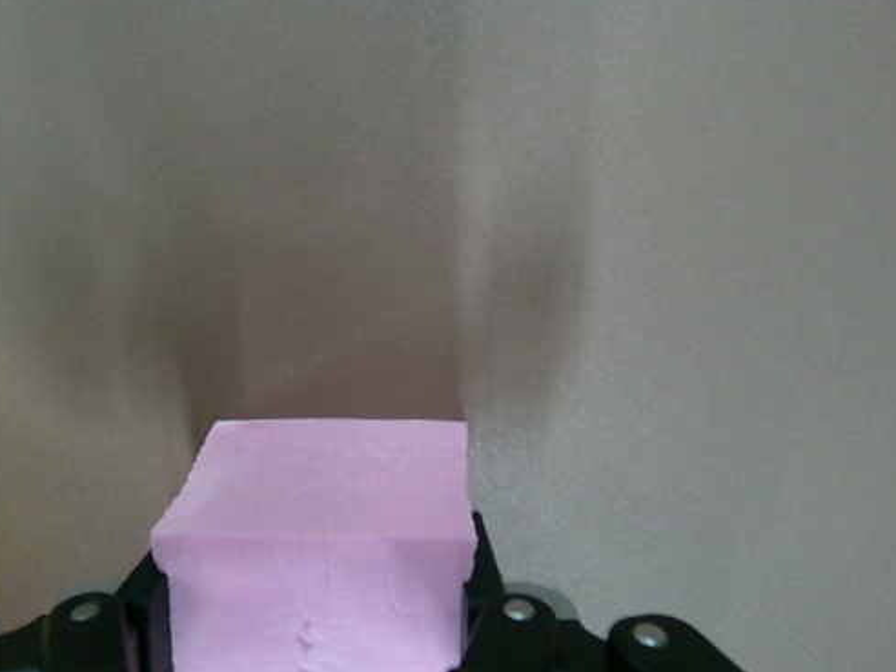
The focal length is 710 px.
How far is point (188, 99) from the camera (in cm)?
16.3
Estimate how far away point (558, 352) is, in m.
0.171
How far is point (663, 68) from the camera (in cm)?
15.6
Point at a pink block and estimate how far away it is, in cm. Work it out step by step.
Pixel: (315, 541)
Opposite edges: (168, 576), (467, 576)
Size in the image = 467 - 168 = 299 px
Physical size ≈ 5.4 cm
Depth = focal length · physical size / size in the image = 710 · 5.4 / 299 = 12.8 cm
